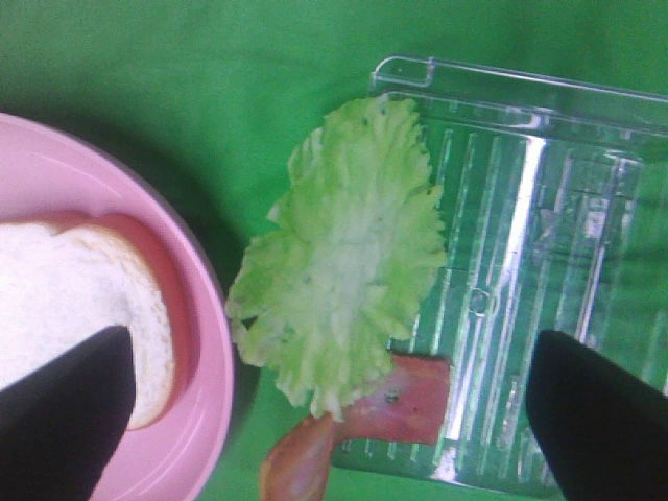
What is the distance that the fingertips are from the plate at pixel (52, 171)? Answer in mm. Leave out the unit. 164
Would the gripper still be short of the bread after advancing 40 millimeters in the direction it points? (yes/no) Yes.
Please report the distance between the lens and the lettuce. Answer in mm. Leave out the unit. 181
